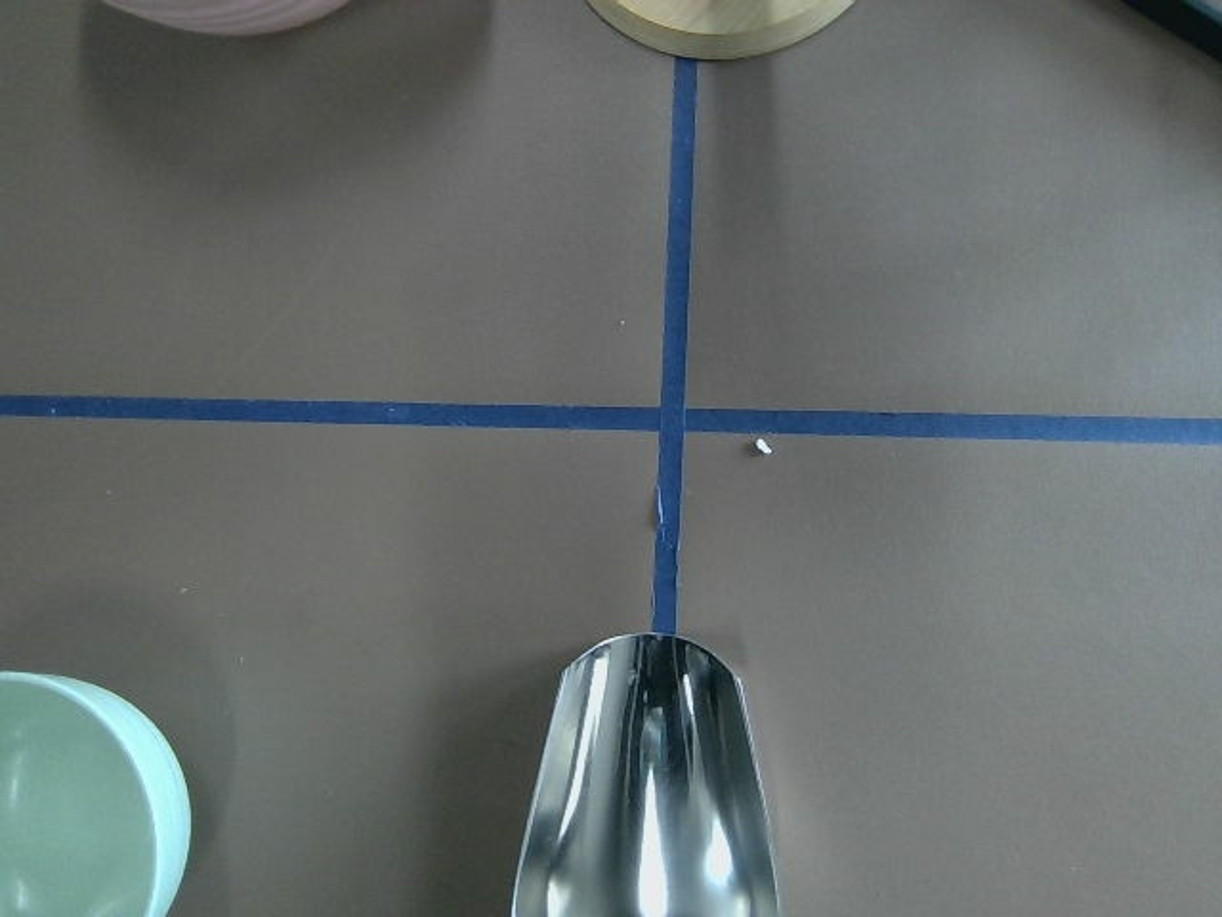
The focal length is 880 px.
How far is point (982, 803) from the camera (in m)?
0.34
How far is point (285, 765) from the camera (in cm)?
38.3
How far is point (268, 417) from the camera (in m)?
0.40
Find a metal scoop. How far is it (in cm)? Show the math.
Location: (646, 826)
Endpoints: (539, 775), (757, 775)
Size in pixels = 757 - 539 = 218 px
Physical size ≈ 8.3 cm
Distance = focal length × physical size / size in pixels = 880 × 8.3 / 218 = 33.5 cm
